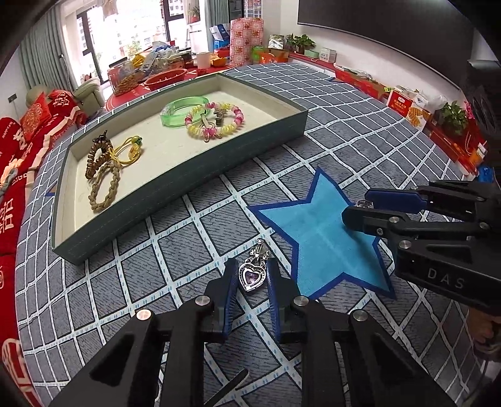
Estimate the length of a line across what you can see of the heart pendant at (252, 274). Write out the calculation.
Real size ~ 1.8 cm
Edges: (252, 263), (252, 290)
Apparent size = 290 - 263 = 27 px
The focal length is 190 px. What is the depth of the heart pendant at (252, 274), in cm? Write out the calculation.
Distance from the camera = focal length * real size / apparent size = 190 * 1.8 / 27 = 12.7 cm
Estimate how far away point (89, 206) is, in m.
0.156
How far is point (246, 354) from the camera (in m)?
0.097
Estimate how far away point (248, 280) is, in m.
0.121
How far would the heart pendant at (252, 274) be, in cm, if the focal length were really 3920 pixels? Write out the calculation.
Distance from the camera = focal length * real size / apparent size = 3920 * 1.8 / 27 = 261.3 cm
